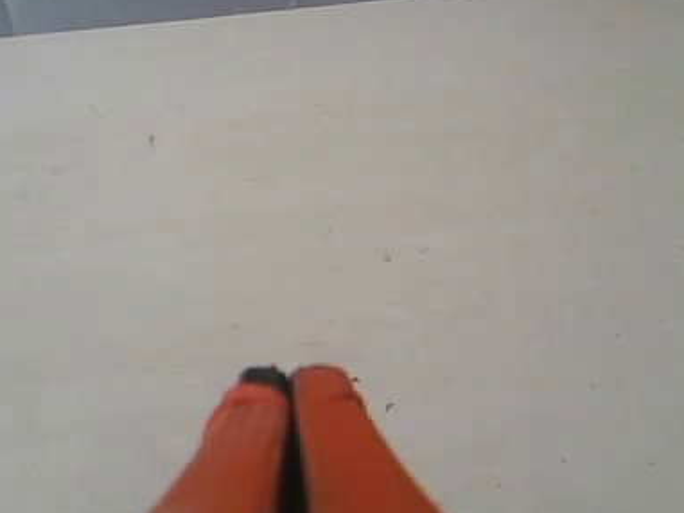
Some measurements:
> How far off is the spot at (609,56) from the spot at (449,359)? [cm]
28 centimetres
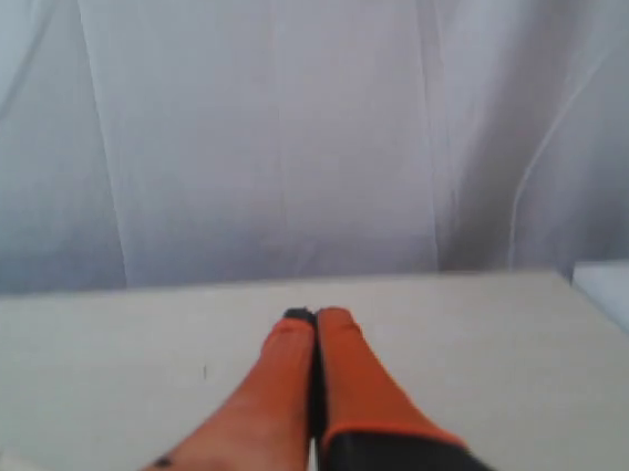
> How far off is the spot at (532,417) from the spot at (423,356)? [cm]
12 centimetres
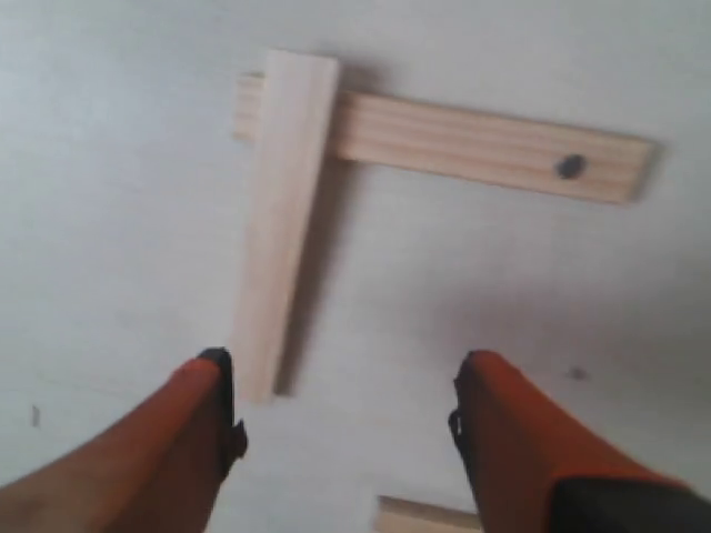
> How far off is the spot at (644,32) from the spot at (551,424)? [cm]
11 centimetres
